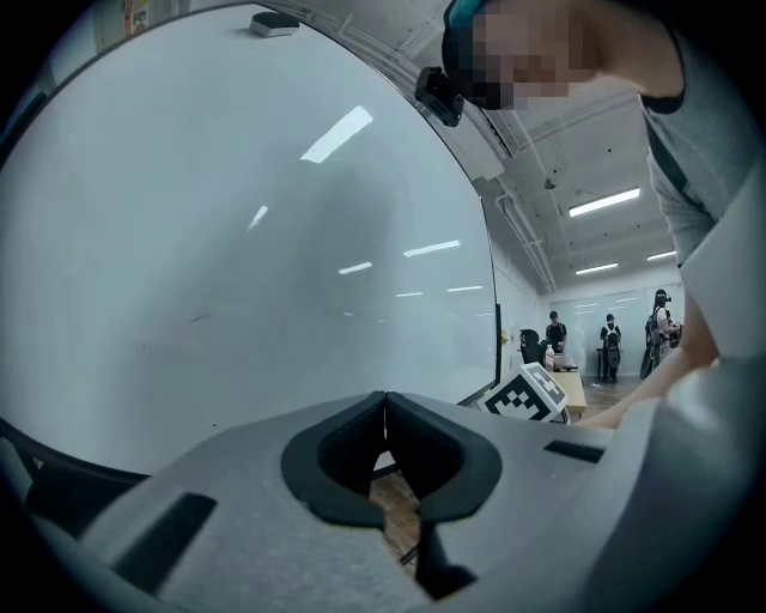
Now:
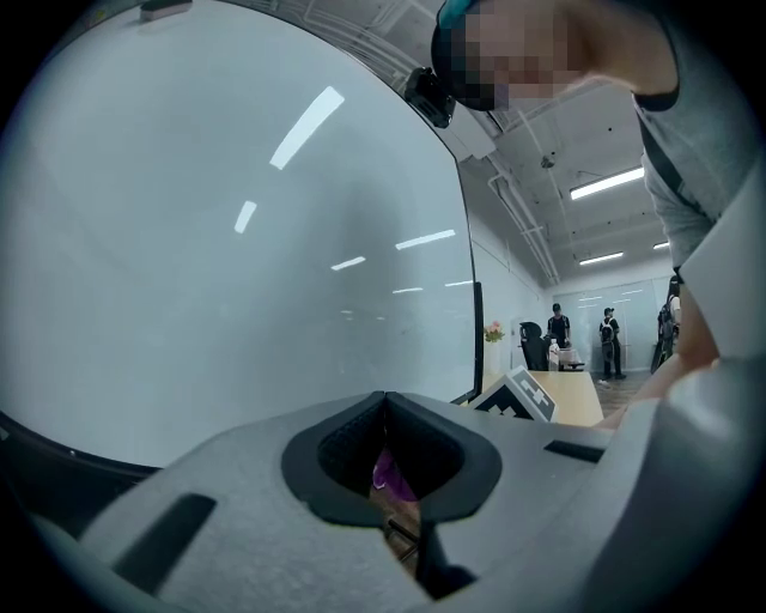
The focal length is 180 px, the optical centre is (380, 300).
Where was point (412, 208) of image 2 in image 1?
[470, 260]
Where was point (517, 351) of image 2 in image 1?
[516, 355]
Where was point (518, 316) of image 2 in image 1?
[517, 323]
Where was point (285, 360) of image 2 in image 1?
[441, 356]
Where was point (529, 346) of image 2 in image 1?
[528, 351]
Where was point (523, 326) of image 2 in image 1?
[523, 332]
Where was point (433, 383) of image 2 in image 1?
[480, 370]
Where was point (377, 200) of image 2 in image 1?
[459, 261]
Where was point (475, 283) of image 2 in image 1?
[496, 303]
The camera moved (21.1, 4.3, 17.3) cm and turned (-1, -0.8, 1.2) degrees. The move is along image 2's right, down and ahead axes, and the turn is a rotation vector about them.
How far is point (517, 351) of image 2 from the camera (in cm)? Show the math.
Match in image 1: (516, 355)
Lens distortion: too large to triangulate
Estimated depth ≈ 229.4 cm
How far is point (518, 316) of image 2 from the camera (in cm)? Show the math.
Match in image 1: (517, 323)
Lens distortion: too large to triangulate
Estimated depth ≈ 262.3 cm
